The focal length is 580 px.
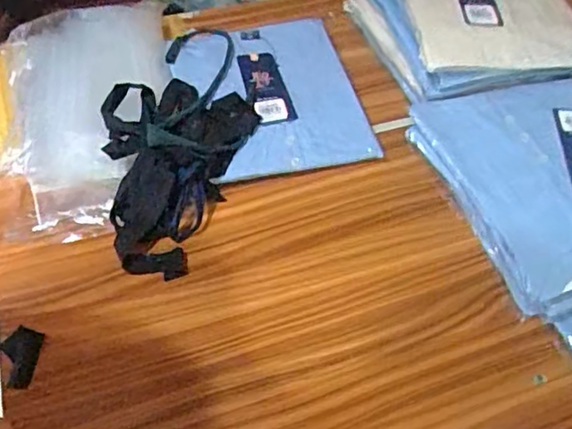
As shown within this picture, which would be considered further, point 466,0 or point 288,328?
point 466,0

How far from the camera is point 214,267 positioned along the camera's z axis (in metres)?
0.576

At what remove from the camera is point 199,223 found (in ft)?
1.973

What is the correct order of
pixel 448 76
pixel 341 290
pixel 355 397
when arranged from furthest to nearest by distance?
pixel 448 76
pixel 341 290
pixel 355 397

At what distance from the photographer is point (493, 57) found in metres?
0.646

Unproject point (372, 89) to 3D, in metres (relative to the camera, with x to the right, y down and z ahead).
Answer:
(0.108, -0.158, 0.734)

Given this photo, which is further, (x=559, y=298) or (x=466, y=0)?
(x=466, y=0)

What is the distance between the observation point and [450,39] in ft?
2.153

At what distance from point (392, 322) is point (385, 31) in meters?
0.384

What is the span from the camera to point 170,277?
22.28 inches

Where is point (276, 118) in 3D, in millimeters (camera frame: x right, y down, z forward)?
(-11, -109, 664)

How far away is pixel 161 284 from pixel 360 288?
192 millimetres

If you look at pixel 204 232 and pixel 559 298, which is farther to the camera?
pixel 204 232

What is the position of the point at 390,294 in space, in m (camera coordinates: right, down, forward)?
(0.101, 0.078, 0.564)

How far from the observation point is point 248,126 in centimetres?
65.5

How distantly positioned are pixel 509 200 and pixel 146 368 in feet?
1.228

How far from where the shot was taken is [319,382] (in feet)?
1.669

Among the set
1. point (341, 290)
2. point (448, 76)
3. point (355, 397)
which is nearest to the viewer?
point (355, 397)

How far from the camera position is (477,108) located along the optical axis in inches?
25.43

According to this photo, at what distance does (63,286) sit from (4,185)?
14.2 centimetres

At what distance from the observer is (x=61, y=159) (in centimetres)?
61.7

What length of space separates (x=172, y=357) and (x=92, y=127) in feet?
0.860

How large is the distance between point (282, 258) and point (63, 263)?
0.214 meters
